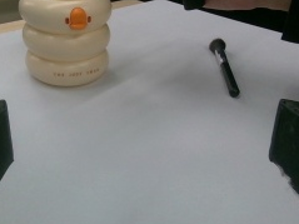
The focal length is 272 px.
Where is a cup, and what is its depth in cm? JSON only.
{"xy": [64, 35], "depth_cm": 28.2}
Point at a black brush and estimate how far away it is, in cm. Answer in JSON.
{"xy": [223, 66], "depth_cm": 36.8}
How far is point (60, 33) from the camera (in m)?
0.28
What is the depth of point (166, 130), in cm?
26.2
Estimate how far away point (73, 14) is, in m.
0.26
